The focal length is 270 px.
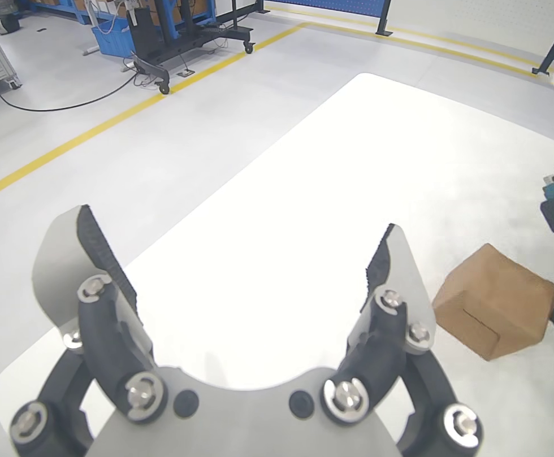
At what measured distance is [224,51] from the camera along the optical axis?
236.7 cm

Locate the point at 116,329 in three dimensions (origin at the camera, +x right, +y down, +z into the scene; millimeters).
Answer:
(-44, 28, 71)

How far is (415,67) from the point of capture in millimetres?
2239

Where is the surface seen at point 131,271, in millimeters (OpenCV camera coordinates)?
(-199, 60, 354)

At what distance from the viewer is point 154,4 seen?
1.962m

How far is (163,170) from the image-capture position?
1364 mm

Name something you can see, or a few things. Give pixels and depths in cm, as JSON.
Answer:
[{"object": "carton", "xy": [492, 300], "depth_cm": 29.4}]

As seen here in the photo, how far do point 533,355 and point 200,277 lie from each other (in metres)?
0.425

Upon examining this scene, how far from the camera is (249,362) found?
30.6cm

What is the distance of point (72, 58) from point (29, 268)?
2.516m

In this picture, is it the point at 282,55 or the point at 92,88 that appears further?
the point at 282,55

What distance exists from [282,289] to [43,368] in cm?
29.4

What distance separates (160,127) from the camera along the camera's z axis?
5.269ft

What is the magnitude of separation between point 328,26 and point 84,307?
142.22 inches

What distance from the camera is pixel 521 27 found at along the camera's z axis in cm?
211.3

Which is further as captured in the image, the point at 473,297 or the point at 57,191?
the point at 57,191

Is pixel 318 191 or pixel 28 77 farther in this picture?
pixel 28 77

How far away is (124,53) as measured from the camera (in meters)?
2.245
